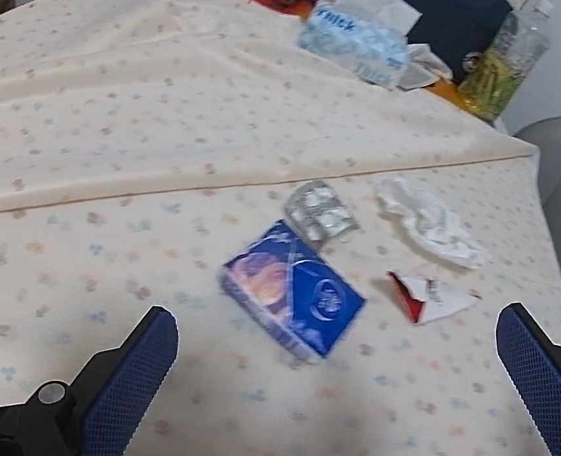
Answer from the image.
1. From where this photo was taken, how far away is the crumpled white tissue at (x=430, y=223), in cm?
29.7 centimetres
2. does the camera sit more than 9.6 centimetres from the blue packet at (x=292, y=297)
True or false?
True
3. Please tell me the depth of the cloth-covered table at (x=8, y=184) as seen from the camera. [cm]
19.2 centimetres
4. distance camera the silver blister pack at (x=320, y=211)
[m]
0.261 metres
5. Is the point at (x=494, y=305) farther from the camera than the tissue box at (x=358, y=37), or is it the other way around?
The tissue box at (x=358, y=37)
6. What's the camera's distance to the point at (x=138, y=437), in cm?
15.5 centimetres
